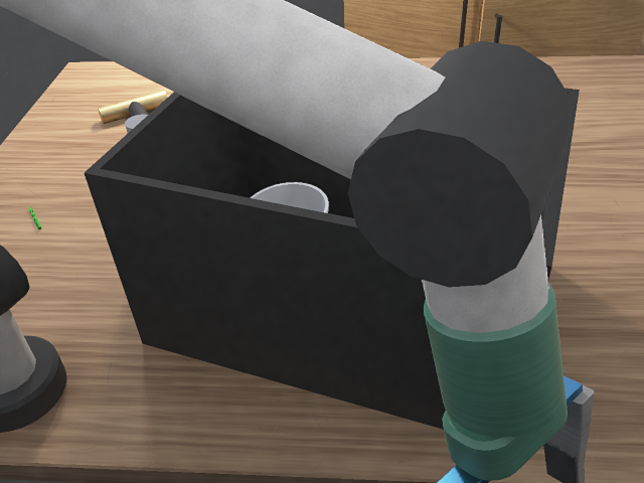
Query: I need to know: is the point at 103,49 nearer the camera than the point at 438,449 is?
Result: yes
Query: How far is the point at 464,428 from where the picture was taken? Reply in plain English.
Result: Depth: 32.0 cm.
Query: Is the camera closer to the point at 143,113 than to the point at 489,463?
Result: no
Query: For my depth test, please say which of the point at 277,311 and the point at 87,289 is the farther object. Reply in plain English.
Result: The more distant is the point at 87,289.
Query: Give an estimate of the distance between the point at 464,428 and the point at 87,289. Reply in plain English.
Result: Around 55.8 cm, point to point.
